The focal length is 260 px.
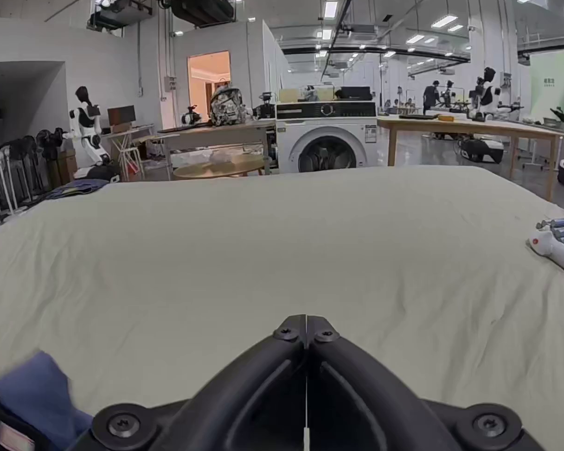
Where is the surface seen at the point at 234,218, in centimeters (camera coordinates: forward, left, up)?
(66.0, 12.0, 1.8)

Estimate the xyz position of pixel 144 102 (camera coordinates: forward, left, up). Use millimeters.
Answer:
(5264, 3302, 2796)

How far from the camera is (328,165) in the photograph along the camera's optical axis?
1556 millimetres

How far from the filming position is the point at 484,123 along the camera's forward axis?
4.668ft

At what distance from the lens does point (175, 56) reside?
545.6 centimetres

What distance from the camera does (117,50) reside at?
437.8 cm

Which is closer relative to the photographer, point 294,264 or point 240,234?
point 294,264

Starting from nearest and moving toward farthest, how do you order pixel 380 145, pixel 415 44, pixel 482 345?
pixel 482 345
pixel 380 145
pixel 415 44

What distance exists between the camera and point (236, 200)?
78.9 centimetres

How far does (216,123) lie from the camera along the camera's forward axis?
1.681 metres

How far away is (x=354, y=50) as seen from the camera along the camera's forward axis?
6467 millimetres

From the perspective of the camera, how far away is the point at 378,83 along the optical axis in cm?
670.3

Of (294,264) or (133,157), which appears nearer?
(294,264)

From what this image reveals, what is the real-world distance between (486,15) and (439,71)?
2368 mm

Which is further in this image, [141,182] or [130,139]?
[130,139]

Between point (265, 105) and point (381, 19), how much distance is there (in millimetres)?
7206

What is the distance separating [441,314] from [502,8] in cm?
778.3

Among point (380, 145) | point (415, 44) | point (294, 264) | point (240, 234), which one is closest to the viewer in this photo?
point (294, 264)

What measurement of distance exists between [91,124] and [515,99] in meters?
8.566

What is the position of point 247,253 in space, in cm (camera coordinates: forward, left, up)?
(50.5, 6.6, -5.5)

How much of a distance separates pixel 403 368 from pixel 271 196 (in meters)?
0.620

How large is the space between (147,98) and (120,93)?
0.667 m

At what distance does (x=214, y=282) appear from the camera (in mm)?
428
